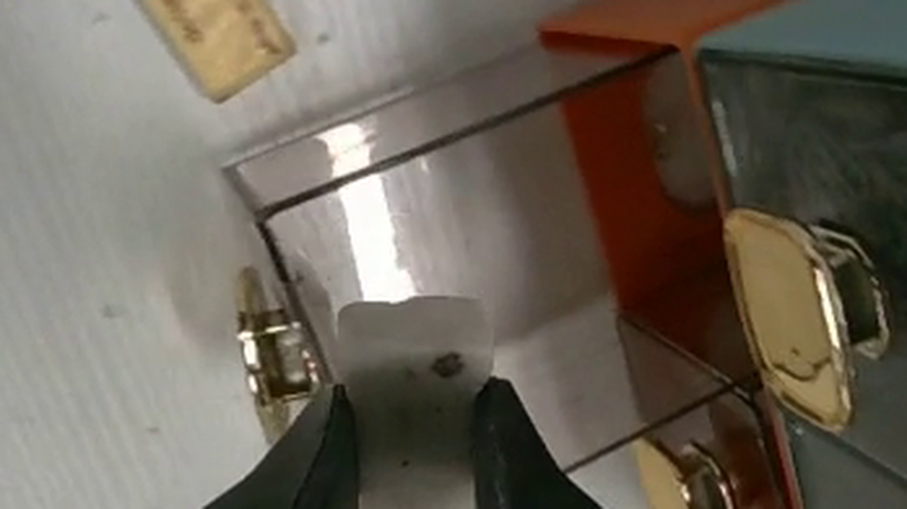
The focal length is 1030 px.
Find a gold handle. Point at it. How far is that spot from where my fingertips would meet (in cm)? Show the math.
Where the fingertips would meet: pixel (421, 400), depth ≈ 14.9 cm
Gold handle: pixel (806, 284), depth ≈ 16.4 cm
Forward = object depth − fingertip depth = 16.4 − 14.9 = 1.5 cm
Right of the fingertips ≈ 6.1 cm
Down from the fingertips ≈ -1.6 cm
Distance = √(forward² + right² + down²) = √(1.5² + 6.1² + (-1.6)²) = 6.5 cm
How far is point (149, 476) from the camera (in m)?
0.258
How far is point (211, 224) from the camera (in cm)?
24.7
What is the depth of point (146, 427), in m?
0.255
